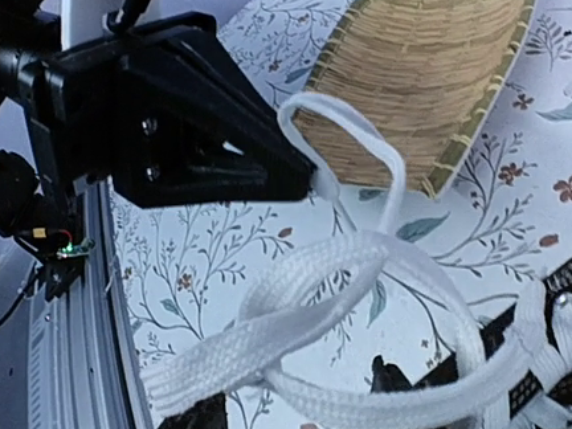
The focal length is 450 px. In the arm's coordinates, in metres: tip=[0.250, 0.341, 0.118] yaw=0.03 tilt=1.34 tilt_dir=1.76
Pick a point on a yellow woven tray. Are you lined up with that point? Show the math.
Yellow woven tray: pixel (420, 52)
Where the gripper would land if lowered vertically: (297, 385)
Error right in the picture ≈ 0.048 m
Error up in the picture ≈ 0.249 m
Picture right, in the arm's axes = (cos(yaw), sin(yaw)) = (cos(0.03), sin(0.03)) = (1.000, 0.030)
Picture up, in the arm's axes = (-sin(yaw), cos(yaw)) = (-0.030, 1.000)
Move = error right * picture right + error up * picture up = 0.048 * (1.000, 0.030) + 0.249 * (-0.030, 1.000) = (0.041, 0.250) m
New position = tip + move = (0.250, 0.341) + (0.041, 0.250) = (0.291, 0.591) m
Distance to move = sqrt(0.041^2 + 0.250^2) = 0.253 m
Lined up (within 0.02 m)? 0.253 >= 0.02, so no
